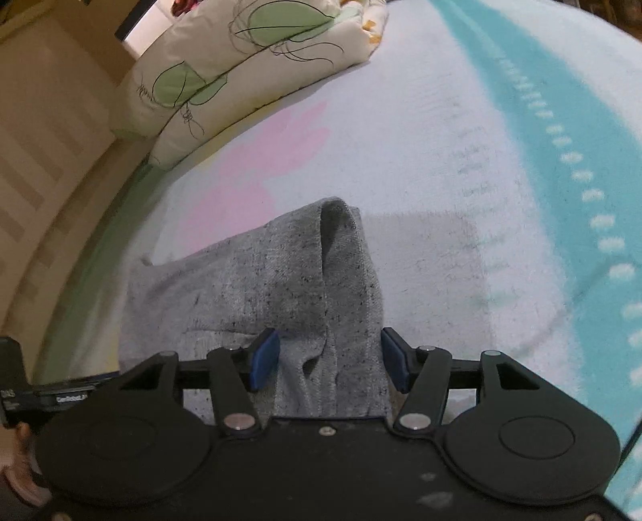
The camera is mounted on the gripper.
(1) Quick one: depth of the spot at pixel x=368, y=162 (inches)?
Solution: 10.2 in
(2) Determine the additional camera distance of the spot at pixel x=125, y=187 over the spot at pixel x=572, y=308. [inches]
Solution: 33.0 in
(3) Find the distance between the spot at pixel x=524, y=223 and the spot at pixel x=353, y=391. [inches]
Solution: 5.3 in
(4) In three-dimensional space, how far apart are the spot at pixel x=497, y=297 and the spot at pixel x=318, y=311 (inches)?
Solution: 3.8 in
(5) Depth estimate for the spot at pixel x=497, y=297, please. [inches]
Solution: 5.4 in
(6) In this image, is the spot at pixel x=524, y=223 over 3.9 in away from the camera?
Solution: Yes
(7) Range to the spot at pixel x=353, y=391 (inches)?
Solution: 5.3 in
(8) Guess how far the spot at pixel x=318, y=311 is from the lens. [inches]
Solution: 6.2 in
